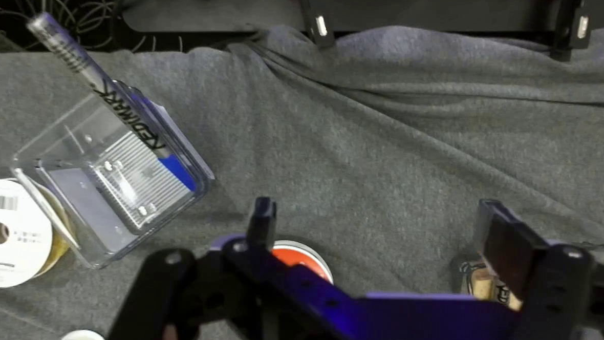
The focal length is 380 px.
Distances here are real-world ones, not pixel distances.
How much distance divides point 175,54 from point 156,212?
15.1 centimetres

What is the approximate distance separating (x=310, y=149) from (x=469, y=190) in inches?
6.21

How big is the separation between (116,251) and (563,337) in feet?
0.956

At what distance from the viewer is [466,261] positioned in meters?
0.361

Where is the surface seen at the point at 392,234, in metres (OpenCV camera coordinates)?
(0.088, 0.062, 0.362)

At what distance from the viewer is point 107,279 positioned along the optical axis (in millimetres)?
367

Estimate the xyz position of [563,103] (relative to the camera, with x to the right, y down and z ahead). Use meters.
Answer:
(0.245, -0.062, 0.348)

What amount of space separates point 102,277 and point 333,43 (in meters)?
0.308

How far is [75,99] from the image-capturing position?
1.204 ft

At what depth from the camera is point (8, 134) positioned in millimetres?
370

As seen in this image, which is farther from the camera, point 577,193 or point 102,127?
point 577,193

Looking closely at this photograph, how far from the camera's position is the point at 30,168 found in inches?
11.32

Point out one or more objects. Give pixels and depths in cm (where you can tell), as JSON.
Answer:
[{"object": "small clear box", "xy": [130, 245]}, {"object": "marker", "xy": [107, 94], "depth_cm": 25.3}]

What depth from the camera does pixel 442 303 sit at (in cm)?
9.4

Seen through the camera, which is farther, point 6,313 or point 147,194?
point 6,313

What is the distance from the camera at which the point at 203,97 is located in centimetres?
35.6

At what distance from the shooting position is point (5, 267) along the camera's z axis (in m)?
0.359
